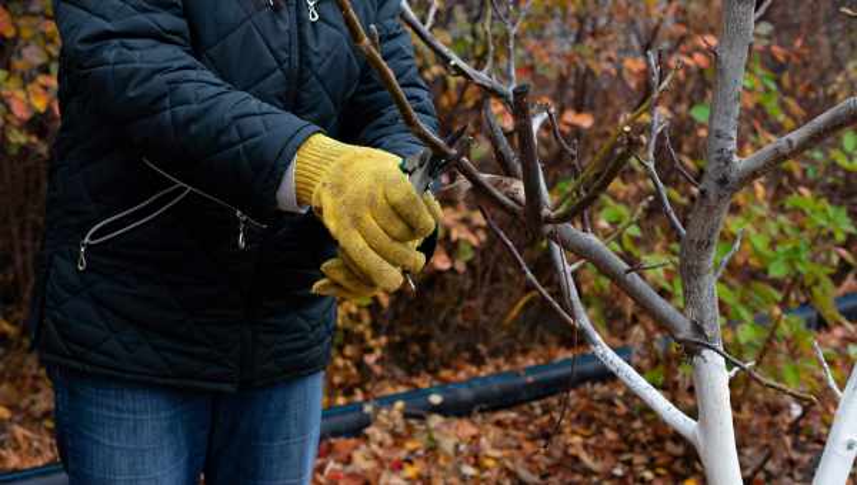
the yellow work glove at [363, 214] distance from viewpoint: 154 cm.
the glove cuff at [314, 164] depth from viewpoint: 158 cm.
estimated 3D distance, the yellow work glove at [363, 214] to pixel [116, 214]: 38 cm.
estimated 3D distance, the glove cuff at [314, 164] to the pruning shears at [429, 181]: 15 cm.
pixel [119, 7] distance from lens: 158 cm.
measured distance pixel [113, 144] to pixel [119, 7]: 21 cm.
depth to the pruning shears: 152 cm.
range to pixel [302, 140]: 160 cm.
